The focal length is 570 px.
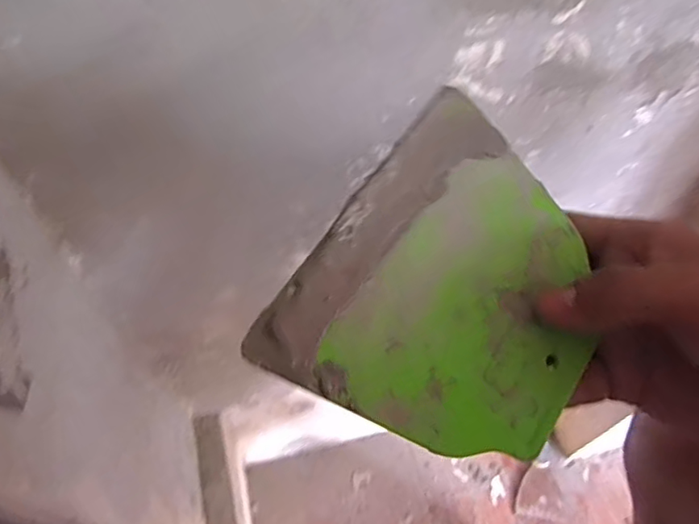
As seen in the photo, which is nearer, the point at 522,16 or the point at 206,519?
the point at 522,16

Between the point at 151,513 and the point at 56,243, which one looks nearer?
the point at 56,243

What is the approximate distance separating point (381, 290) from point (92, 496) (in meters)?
0.315

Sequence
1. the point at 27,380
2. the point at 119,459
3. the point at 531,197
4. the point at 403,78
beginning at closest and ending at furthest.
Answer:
the point at 531,197, the point at 27,380, the point at 403,78, the point at 119,459

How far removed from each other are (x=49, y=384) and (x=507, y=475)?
96.6 cm

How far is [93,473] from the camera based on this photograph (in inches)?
16.13

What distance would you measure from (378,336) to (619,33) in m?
0.332

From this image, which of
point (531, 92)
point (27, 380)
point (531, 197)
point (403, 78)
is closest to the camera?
point (531, 197)

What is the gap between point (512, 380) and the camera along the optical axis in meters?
0.202

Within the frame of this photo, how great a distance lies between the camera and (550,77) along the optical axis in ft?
1.371

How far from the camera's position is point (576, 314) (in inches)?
7.78

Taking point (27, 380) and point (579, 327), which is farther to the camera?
point (27, 380)

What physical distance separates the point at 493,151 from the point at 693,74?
34.2cm

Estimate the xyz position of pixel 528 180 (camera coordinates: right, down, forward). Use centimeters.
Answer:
(7.0, -3.2, 22.0)

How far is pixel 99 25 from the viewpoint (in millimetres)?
303

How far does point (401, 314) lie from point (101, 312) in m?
0.393

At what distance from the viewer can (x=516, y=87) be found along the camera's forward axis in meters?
0.417

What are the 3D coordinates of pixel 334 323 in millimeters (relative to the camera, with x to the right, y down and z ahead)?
(-5, 21, 189)

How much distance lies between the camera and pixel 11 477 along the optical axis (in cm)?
29.7

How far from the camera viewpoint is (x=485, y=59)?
1.269 ft

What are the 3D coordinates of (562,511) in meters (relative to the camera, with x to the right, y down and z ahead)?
(0.415, 0.486, 1.090)

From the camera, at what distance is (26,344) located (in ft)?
1.135

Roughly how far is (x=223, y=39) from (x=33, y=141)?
0.135 m
